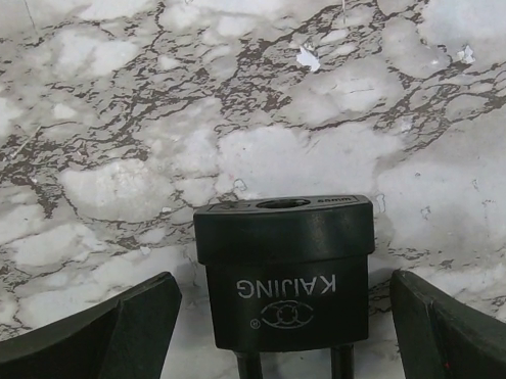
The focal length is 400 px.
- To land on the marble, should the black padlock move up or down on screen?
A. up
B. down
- A
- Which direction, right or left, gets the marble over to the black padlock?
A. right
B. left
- B
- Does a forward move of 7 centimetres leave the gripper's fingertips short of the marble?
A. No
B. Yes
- A
